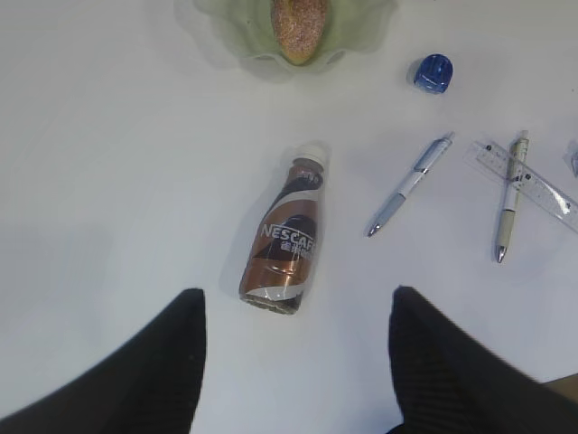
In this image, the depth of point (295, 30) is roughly 18 inches.
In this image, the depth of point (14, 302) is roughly 17 inches.
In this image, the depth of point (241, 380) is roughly 16 inches.
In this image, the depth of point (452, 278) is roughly 17 inches.
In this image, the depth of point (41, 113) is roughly 19 inches.
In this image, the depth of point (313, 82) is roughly 20 inches.
